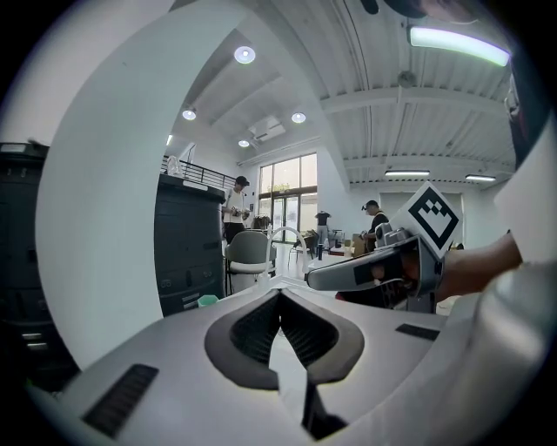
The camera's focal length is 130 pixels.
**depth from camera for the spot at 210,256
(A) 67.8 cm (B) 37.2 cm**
A

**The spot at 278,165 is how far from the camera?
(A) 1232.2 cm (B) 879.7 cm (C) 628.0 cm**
C

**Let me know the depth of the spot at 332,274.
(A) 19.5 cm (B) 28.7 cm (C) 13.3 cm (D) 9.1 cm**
C

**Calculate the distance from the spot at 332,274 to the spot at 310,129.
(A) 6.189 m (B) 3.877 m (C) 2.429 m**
A

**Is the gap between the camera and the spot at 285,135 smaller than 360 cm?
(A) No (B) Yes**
A

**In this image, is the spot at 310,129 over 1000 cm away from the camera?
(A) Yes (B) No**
B

